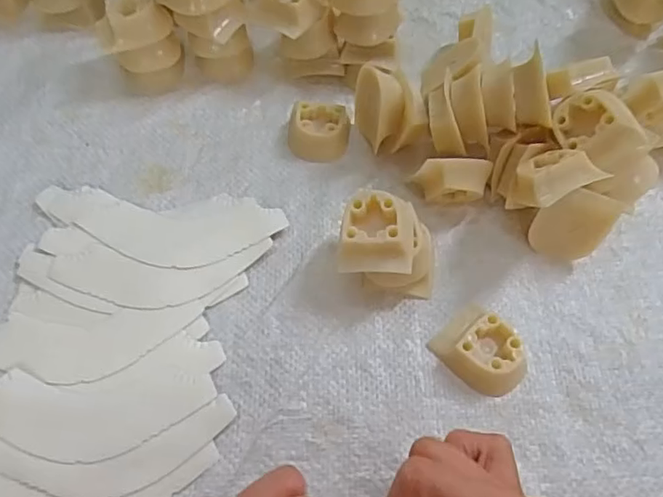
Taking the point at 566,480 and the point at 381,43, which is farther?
the point at 381,43

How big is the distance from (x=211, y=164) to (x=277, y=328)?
0.116m

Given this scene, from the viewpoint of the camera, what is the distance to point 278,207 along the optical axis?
330 mm

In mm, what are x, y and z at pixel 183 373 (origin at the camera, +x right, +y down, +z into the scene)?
(-75, 63, 280)

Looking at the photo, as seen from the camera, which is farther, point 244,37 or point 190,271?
point 244,37

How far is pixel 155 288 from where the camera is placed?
11.74 inches

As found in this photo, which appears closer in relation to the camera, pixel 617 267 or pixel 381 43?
pixel 617 267

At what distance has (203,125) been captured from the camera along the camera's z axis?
14.04 inches

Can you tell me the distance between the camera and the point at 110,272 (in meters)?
0.301

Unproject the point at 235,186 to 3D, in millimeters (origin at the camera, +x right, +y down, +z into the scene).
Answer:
(-59, -38, 337)

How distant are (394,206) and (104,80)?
0.733ft

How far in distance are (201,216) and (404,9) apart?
225 mm

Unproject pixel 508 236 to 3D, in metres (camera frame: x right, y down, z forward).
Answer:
(0.106, -0.007, 0.330)

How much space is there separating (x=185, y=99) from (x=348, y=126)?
0.362 ft

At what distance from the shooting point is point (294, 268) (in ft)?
1.025

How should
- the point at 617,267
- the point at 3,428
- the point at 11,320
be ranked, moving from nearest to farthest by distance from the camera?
the point at 3,428 → the point at 11,320 → the point at 617,267

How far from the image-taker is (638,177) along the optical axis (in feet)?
1.016

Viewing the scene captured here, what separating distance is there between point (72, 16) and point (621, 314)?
0.411m

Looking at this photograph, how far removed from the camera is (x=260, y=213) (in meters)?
0.323

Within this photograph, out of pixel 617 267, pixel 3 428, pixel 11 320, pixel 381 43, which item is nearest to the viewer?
pixel 3 428

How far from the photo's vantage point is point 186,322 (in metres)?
0.294

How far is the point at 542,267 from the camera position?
32.2 cm

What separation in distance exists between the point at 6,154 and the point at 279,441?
0.242m
